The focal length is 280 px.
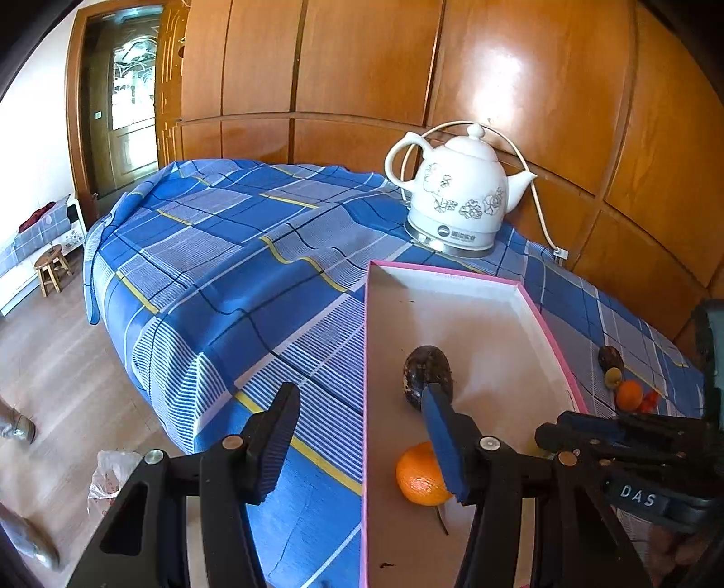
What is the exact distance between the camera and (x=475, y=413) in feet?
0.64

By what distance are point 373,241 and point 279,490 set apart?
0.33 meters

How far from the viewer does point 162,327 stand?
8.27 inches

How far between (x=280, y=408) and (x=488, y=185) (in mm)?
369

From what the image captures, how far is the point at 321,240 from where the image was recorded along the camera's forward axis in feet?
1.19

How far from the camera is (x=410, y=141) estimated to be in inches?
13.63

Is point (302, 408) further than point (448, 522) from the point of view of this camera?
Yes

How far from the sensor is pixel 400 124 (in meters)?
0.50

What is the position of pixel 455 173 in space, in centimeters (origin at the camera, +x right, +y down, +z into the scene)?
(13.0, -19.2, 32.4)

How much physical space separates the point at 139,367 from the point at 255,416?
236 millimetres

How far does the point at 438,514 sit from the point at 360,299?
0.692ft

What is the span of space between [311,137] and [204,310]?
1.976ft

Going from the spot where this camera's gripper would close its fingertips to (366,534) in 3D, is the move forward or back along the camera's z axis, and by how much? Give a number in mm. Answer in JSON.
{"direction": "back", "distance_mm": 26}

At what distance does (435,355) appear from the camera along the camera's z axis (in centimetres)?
18.7

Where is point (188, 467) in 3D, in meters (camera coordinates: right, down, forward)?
(-0.053, 0.047, 0.065)

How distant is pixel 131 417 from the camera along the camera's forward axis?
1.969 feet

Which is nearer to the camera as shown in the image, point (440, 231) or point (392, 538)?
point (392, 538)

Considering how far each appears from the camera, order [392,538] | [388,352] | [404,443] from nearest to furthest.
[392,538] < [404,443] < [388,352]

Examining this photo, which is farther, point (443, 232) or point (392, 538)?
point (443, 232)

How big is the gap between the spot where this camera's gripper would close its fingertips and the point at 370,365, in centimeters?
9.0

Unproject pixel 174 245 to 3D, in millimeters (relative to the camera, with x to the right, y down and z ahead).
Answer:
(-274, -104, 338)

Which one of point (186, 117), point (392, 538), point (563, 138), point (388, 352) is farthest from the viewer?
point (186, 117)

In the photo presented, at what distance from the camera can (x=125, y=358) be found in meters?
0.24

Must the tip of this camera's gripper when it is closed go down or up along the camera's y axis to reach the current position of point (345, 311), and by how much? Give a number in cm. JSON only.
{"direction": "up", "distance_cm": 3.8}

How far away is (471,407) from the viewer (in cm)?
19.9

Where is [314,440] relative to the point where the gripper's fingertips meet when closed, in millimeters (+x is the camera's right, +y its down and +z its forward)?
(-30, 48, 40)

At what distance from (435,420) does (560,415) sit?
14.8 cm
